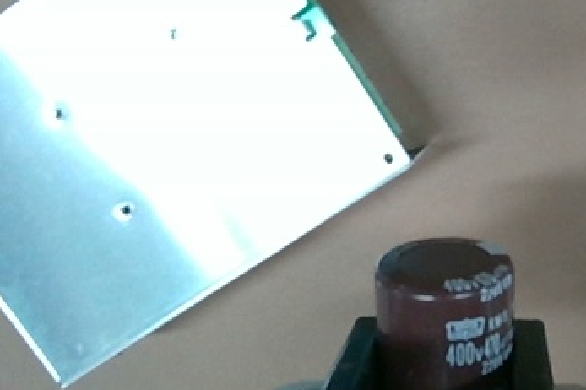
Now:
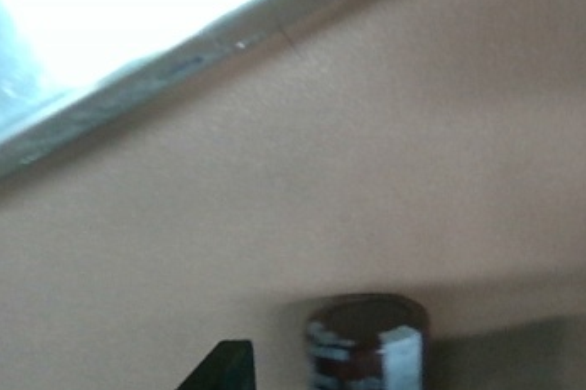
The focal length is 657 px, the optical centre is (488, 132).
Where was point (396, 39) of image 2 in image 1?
[453, 183]
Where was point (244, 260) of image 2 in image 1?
hidden
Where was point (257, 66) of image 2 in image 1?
[355, 210]
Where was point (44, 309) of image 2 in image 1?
out of view
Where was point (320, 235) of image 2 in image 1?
hidden
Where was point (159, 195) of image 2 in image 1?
[291, 307]
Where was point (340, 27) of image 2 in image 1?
[412, 178]
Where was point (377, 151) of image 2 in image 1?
hidden
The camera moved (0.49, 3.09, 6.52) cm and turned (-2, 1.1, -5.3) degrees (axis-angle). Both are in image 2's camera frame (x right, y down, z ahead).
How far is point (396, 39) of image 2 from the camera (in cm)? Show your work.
Same point in image 1: (453, 183)
Lens distortion: small
With the camera's turn undone = (453, 183) rotated by (2, -1.1, 5.3) degrees = (437, 156)
Shift in y = 156 - 39 = 117 px
Pixels from centre = 156 - 132 = 24 px
Depth = (focal length * move down - pixels from centre * move ahead) / shift = (657 * 3.09 - 24 * 6.52) / 117 = (2030.13 - 156.48) / 117 = 1873.65 / 117 = 16.0 cm
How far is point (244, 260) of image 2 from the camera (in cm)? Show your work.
Same point in image 1: hidden, so can't triangulate
Depth: about 17.0 cm
